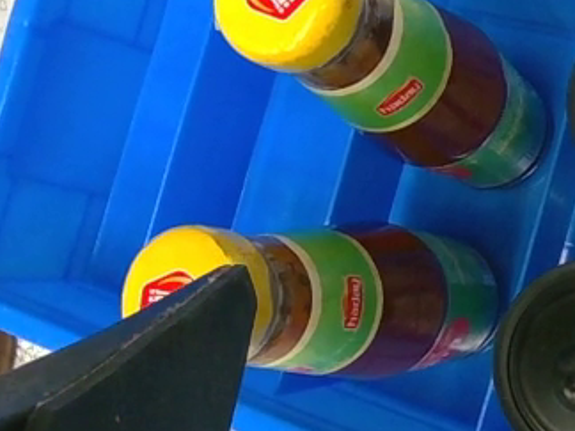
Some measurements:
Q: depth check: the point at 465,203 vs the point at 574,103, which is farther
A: the point at 465,203
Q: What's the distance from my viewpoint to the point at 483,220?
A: 13.0 inches
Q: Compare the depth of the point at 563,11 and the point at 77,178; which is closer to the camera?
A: the point at 563,11
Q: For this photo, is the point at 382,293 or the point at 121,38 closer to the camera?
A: the point at 382,293
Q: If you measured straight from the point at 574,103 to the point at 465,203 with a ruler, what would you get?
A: 5.0 inches
